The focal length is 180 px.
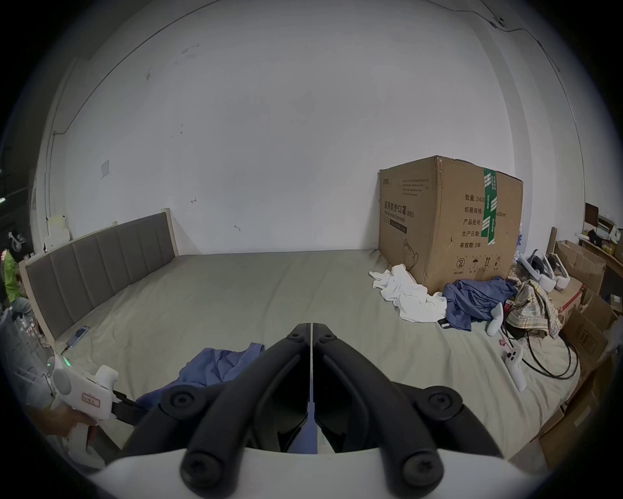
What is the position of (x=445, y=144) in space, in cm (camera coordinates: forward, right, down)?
(90.9, 92.7, -72.7)

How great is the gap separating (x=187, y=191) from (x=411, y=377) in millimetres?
1540

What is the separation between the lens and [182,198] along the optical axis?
111.3cm

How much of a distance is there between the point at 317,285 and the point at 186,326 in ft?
1.68

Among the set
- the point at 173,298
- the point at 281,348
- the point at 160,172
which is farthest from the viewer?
the point at 160,172

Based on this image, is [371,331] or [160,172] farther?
[160,172]

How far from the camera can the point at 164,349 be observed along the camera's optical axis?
14.44 inches

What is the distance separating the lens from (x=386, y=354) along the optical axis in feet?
1.25

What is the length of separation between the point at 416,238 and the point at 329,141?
75.7cm

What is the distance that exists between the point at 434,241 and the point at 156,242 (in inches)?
61.47

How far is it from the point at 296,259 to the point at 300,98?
39.25 inches

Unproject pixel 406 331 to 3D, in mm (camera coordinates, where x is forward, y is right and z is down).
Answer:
(442, 268, 229)

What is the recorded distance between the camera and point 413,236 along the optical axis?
65.8cm

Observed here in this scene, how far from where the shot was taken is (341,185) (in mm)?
1062

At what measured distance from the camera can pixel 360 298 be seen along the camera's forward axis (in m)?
0.63

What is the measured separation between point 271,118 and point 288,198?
1.756 feet

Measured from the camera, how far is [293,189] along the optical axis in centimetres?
108.1

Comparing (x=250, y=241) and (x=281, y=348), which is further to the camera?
(x=250, y=241)

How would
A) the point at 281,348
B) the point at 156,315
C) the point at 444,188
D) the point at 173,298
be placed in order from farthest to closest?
the point at 173,298 > the point at 156,315 > the point at 444,188 > the point at 281,348

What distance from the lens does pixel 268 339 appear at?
45.4 cm

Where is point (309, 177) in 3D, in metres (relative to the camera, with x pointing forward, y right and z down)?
(1.056, -0.010, -0.434)

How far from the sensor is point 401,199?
75.3 centimetres

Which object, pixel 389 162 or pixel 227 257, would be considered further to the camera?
pixel 227 257
